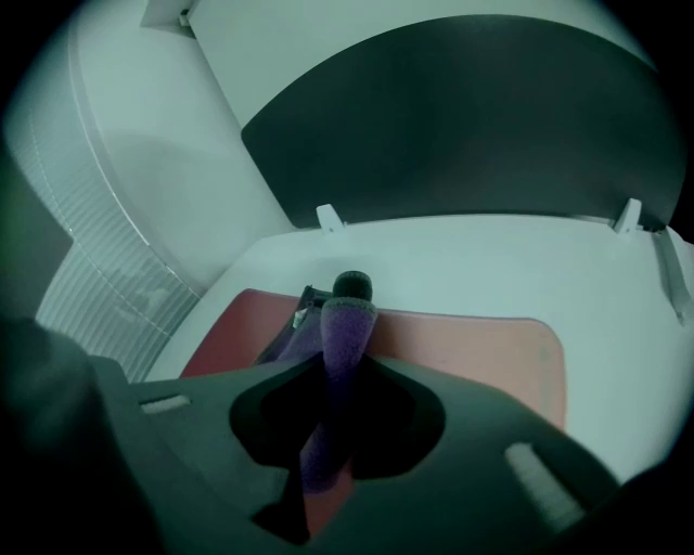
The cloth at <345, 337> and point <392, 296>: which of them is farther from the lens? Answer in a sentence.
Of the cloth at <345, 337> and point <392, 296>, the more distant from the viewpoint is point <392, 296>.
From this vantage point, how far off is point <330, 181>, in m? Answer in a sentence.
The distance from the camera to point <330, 181> comes out to 0.27 m.
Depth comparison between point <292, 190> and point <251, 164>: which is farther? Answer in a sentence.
Depth comparison of point <292, 190> and point <251, 164>: the farther is point <251, 164>.
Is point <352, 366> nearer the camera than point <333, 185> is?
Yes
